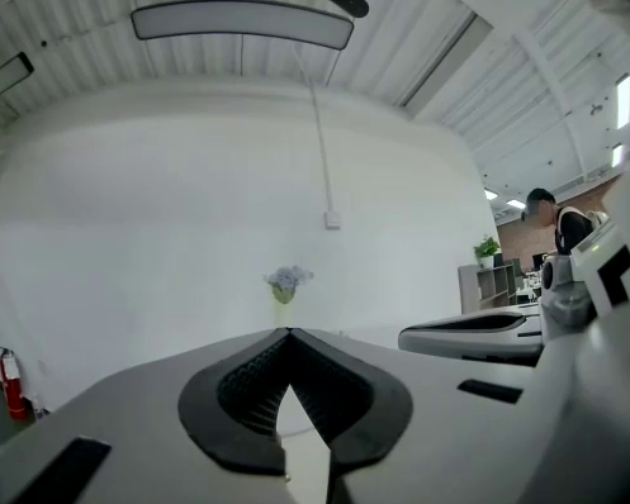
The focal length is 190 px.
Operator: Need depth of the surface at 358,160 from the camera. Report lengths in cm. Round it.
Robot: About 122 cm.
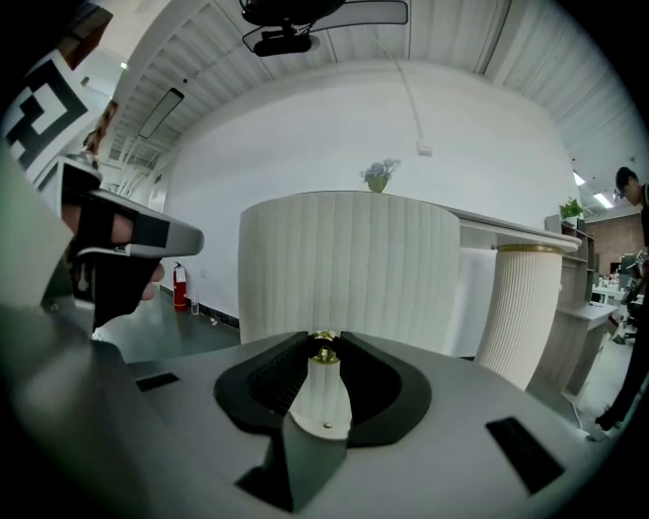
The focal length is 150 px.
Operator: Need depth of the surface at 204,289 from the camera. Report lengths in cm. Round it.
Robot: About 120 cm.
